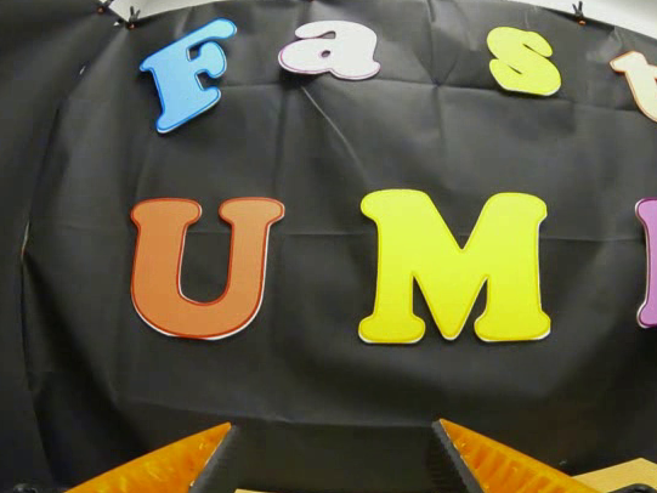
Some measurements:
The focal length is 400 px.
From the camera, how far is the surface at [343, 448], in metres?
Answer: About 0.567 metres.
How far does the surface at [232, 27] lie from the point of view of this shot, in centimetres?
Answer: Approximately 89.5 centimetres.
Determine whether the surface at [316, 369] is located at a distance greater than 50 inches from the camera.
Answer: No
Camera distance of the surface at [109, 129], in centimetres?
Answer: Estimated at 79.5 centimetres.
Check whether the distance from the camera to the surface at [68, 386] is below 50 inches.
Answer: Yes
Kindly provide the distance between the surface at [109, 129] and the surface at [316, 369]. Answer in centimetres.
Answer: Roughly 77.8 centimetres in a straight line.
